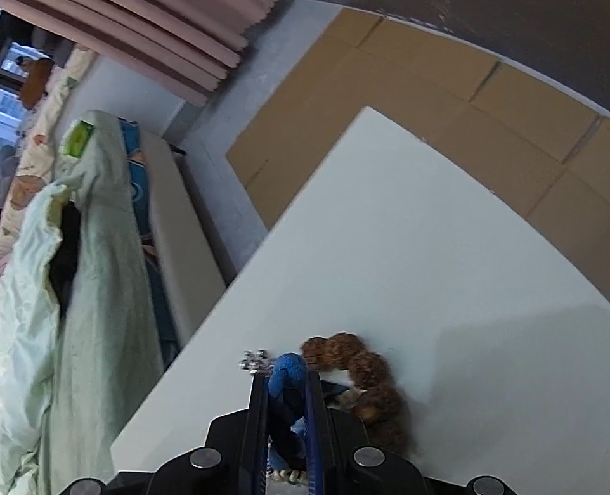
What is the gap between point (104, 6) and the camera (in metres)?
1.091

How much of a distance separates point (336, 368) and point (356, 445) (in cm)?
10.7

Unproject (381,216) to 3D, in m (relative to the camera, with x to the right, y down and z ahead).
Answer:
(0.043, -0.018, 0.218)

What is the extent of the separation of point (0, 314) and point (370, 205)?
1.378m

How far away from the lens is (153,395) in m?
0.339

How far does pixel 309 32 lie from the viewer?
1.258 meters

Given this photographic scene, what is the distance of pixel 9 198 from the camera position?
59.09 inches

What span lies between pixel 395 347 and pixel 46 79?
2351 millimetres

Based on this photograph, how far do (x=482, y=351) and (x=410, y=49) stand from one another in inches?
36.96

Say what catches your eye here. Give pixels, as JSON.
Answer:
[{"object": "brown bracelet", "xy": [368, 380]}, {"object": "blue band", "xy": [290, 379]}]

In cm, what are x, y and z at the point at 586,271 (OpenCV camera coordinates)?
(42.7, 2.4, 47.7)

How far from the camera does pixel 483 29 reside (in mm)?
656

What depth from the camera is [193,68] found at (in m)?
1.418

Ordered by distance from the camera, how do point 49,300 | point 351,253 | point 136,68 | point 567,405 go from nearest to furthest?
point 567,405
point 351,253
point 49,300
point 136,68

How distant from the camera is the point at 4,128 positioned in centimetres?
200.0

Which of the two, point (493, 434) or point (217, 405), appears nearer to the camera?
point (493, 434)

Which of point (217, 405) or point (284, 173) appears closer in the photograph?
point (217, 405)

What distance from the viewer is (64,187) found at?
75.1 cm
